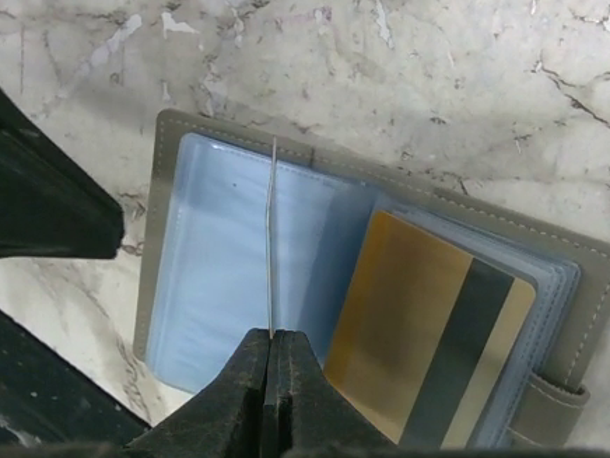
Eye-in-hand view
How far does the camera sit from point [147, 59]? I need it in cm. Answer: approximately 24.6 centimetres
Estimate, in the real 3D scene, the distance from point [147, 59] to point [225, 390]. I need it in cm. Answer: approximately 18.2 centimetres
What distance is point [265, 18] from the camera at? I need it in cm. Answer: approximately 21.4 centimetres
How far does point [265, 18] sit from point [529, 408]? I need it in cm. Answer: approximately 15.5 centimetres
